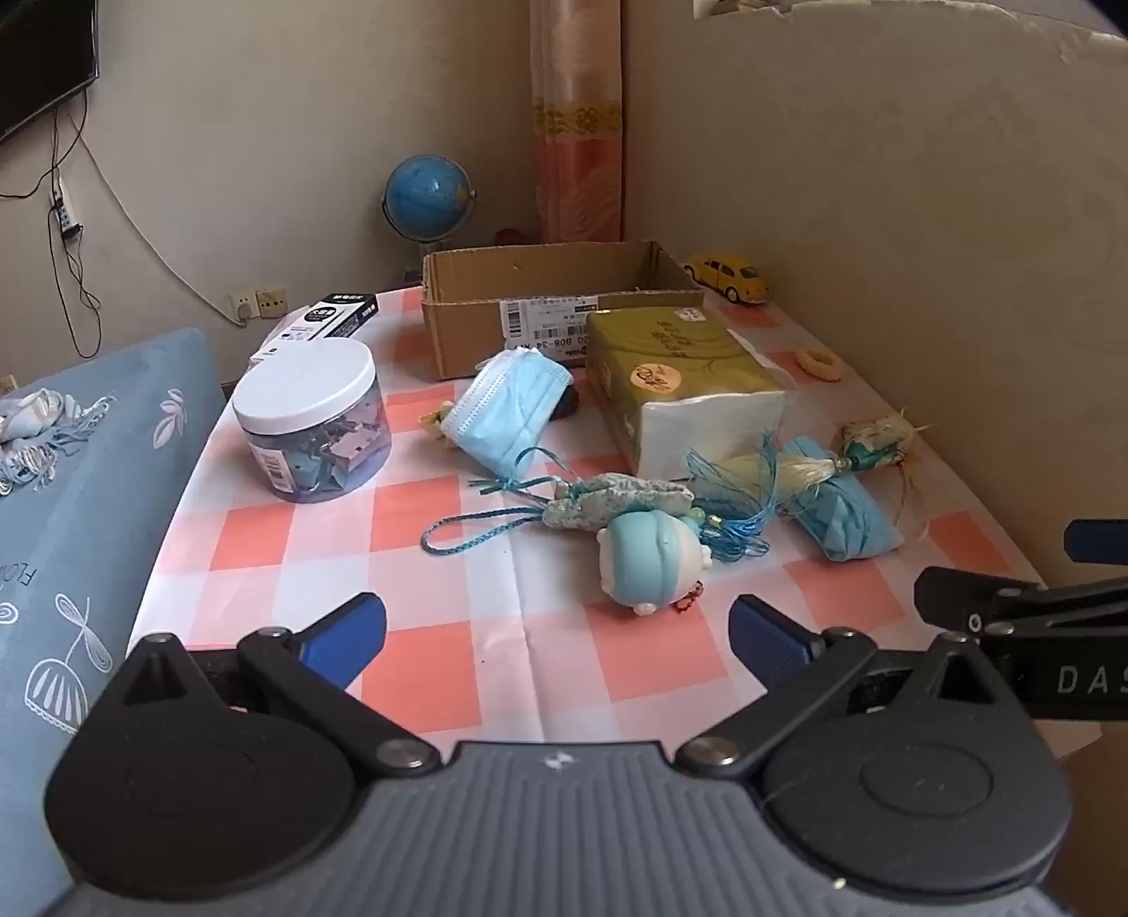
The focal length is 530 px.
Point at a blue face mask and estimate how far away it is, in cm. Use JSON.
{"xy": [512, 410], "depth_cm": 31.7}
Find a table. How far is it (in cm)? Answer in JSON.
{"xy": [656, 664], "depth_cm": 22.5}
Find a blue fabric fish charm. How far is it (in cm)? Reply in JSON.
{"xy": [621, 501], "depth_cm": 25.5}
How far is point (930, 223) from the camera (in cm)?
30.5
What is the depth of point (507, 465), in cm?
31.4
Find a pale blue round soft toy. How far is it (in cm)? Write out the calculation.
Pixel: (649, 561)
Endpoints: (650, 511), (658, 608)
Size in pixels = √((658 − 650)² + (608 − 511)²) = 97 px
Actual size ≈ 4.4 cm
Depth = focal length × actual size / size in pixels = 530 × 4.4 / 97 = 24.0 cm
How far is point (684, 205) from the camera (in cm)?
72.4
